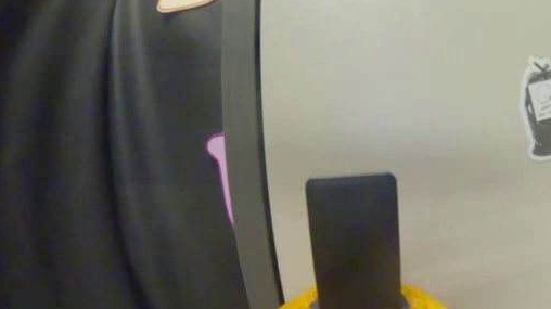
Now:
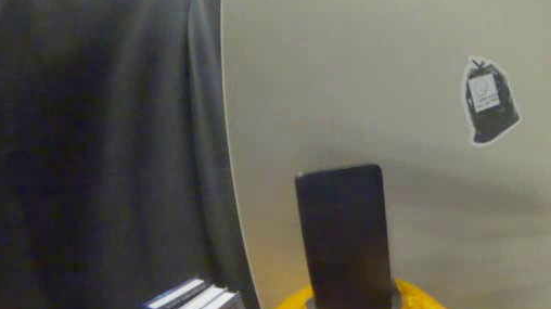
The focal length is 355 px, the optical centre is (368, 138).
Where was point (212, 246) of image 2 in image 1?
[136, 279]
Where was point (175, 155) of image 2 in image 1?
[87, 164]
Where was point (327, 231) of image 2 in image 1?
moved
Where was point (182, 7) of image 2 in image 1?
out of view
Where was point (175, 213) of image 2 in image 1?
[89, 235]
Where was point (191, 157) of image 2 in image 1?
[106, 167]
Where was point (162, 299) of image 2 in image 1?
out of view
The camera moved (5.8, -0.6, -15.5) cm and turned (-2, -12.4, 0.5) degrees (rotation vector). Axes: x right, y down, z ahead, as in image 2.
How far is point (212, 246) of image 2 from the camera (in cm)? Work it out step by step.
Match in image 1: (136, 279)
Lens distortion: too large to triangulate
Estimated depth ≈ 96.3 cm
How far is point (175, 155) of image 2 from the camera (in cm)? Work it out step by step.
Match in image 1: (87, 164)
Lens distortion: too large to triangulate
Estimated depth ≈ 89.9 cm
